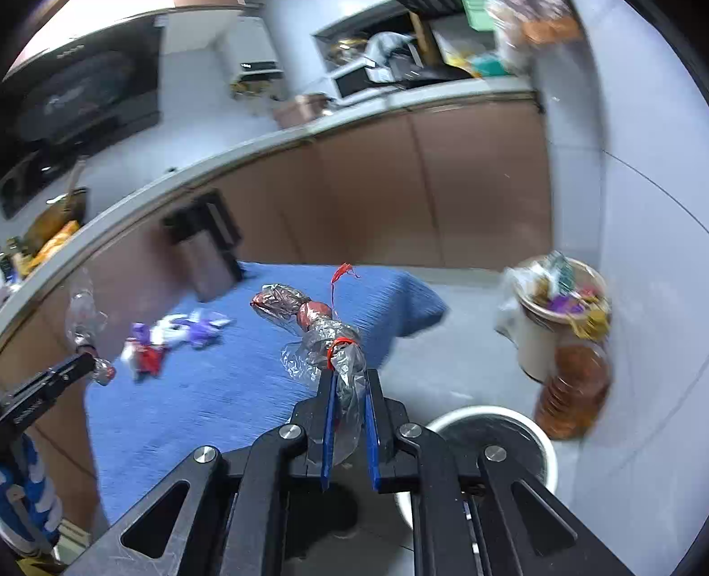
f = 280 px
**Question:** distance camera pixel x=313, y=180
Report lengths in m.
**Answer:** Depth: 1.119 m.

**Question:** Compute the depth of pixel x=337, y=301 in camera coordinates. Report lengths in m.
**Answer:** It's roughly 0.435 m from the lens.

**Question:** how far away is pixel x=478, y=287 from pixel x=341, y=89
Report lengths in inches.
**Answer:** 53.3 in

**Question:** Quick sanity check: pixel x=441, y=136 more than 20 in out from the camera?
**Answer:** Yes.

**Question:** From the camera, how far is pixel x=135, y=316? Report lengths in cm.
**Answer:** Close to 58.3 cm.

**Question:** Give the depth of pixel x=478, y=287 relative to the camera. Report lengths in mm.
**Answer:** Looks like 1091 mm.

